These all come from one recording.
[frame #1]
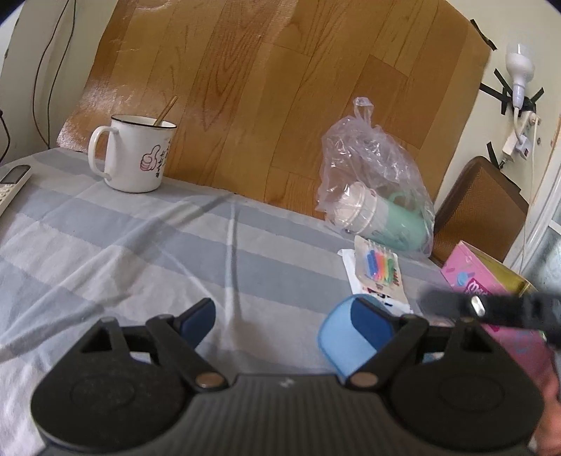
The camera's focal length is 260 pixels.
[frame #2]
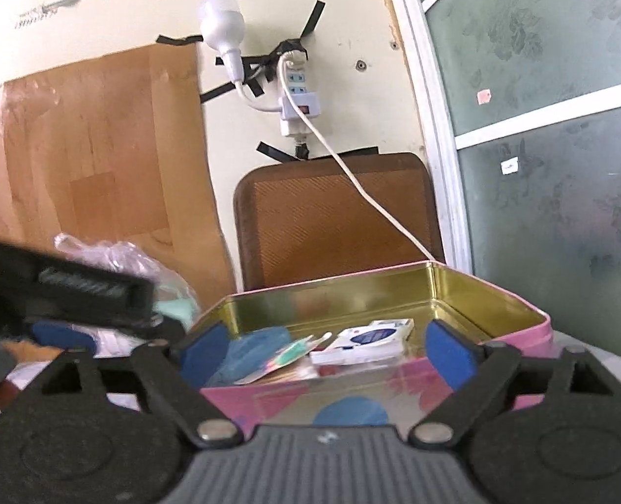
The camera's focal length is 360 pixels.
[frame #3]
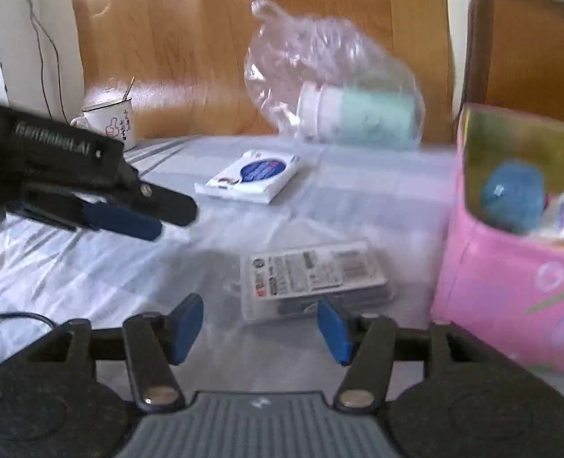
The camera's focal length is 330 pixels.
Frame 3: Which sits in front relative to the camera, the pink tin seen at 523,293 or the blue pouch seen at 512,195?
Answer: Of the blue pouch seen at 512,195 and the pink tin seen at 523,293, the one nearer the lens is the pink tin.
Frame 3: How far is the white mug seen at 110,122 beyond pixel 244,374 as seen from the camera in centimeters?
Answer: How much farther the white mug seen at 110,122 is than pixel 244,374 from the camera: 30.4 cm.
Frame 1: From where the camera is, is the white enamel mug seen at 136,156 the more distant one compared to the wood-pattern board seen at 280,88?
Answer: no
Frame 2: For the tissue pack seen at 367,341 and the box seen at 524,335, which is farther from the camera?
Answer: Comparing the tissue pack seen at 367,341 with the box seen at 524,335, the object at greater depth is the tissue pack.
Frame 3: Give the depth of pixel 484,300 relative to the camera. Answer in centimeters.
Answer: The z-distance from the camera to pixel 484,300 is 11.9 cm.
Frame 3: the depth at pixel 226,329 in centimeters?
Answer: Seen from the camera, pixel 226,329 lies at a depth of 17.2 cm.
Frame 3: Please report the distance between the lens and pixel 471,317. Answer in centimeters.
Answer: The photo places pixel 471,317 at a depth of 12.6 cm.
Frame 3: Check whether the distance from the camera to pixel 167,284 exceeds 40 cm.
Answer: no
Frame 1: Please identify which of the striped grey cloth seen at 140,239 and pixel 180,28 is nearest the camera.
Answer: Comparing the striped grey cloth seen at 140,239 with pixel 180,28, the nearer to the camera is the striped grey cloth seen at 140,239.
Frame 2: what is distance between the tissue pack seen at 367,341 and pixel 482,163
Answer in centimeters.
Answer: The distance separating the tissue pack seen at 367,341 and pixel 482,163 is roughly 39.8 cm.
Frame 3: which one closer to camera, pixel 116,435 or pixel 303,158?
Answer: For pixel 116,435 versus pixel 303,158, closer to the camera is pixel 116,435.
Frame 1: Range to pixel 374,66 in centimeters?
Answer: The camera is separated from pixel 374,66 by 36.3 cm.
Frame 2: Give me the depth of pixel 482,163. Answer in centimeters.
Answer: Pixel 482,163 lies at roughly 54.5 cm from the camera.
